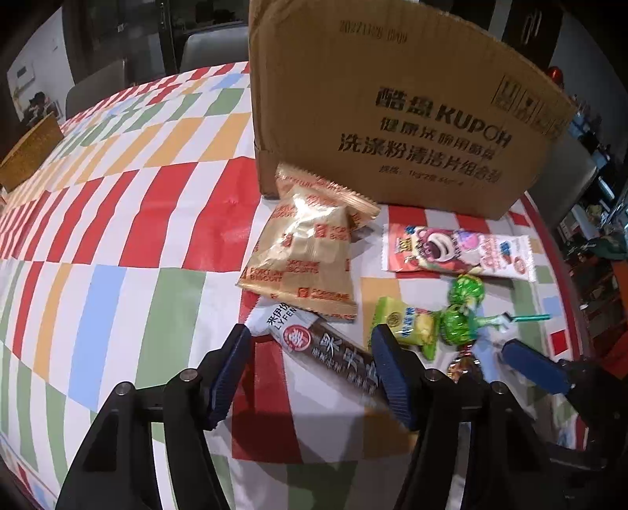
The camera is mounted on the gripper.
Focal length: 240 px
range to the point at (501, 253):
5.3 inches
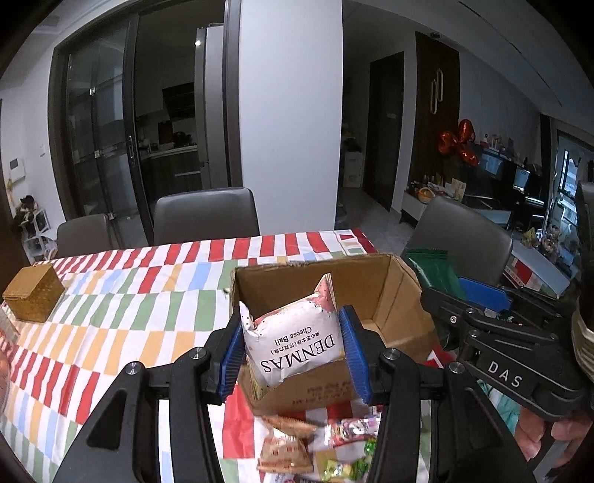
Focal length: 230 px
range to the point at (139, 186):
49.7 inches
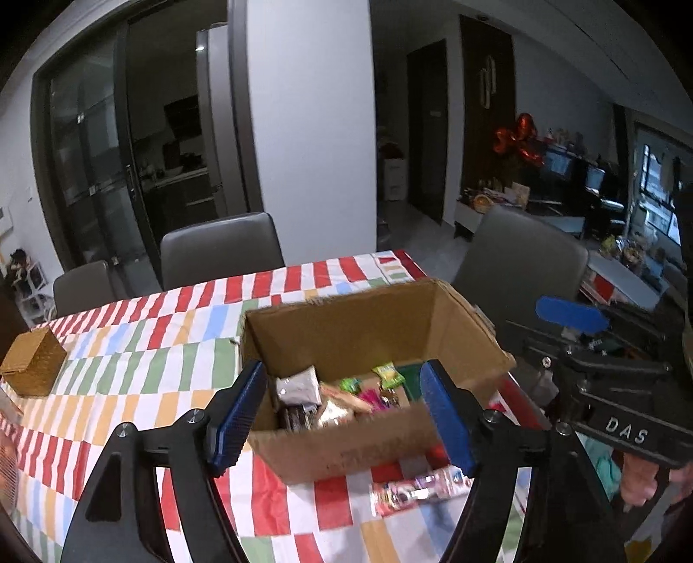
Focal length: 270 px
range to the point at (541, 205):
87.7 inches
